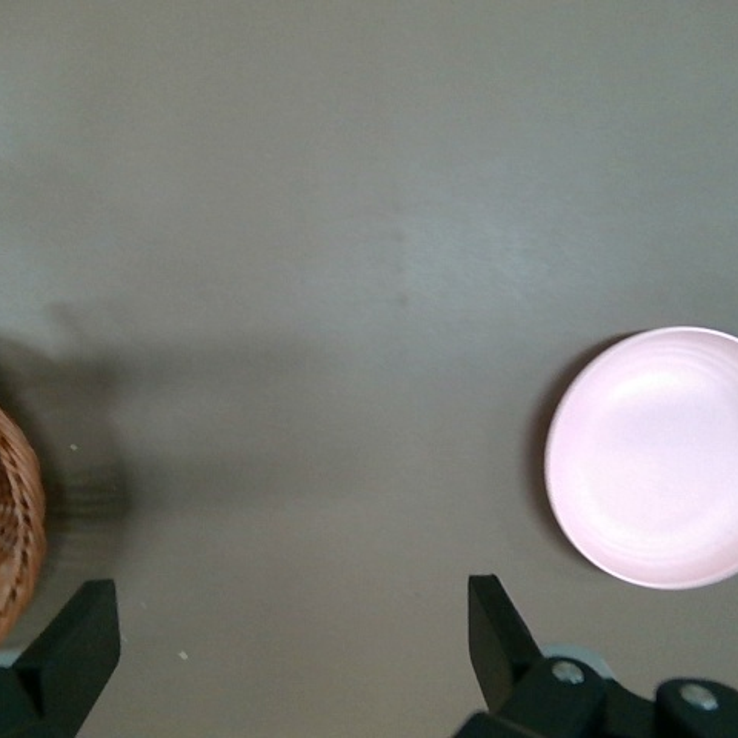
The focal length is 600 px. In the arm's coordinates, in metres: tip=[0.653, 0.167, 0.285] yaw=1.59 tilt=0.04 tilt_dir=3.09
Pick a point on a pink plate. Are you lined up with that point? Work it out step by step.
Pink plate: at (678, 462)
Spot straight below the gripper: (313, 421)
Gap right in the picture ≈ 0.278 m
Gap up in the picture ≈ -0.033 m
Picture right, in the arm's axes = (cos(yaw), sin(yaw)) = (cos(1.59), sin(1.59)) = (-0.019, 1.000)
Picture up, in the arm's axes = (-sin(yaw), cos(yaw)) = (-1.000, -0.019)
Move = gap right × picture right + gap up × picture up = 0.278 × (-0.019, 1.000) + (-0.033) × (-1.000, -0.019) = (0.028, 0.279) m
Goal = tip + move = (0.653, 0.167) + (0.028, 0.279) = (0.681, 0.446) m
Distance to move = √(0.028² + 0.279²) = 0.280 m
Lined up (within 0.02 m)? 0.280 ≥ 0.02, so no
